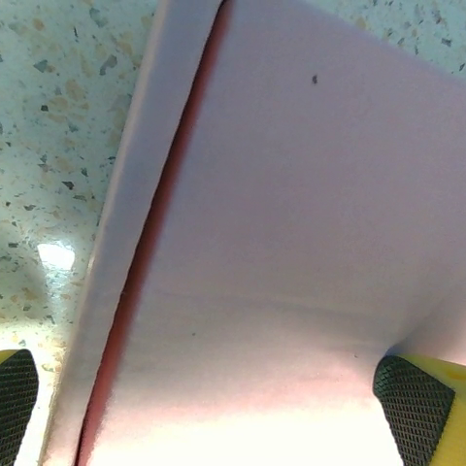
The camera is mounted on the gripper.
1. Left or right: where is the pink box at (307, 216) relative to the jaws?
right
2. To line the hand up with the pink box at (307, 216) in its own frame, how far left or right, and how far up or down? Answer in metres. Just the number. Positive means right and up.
0.025, 0.032
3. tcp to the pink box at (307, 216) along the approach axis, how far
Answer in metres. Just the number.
0.022
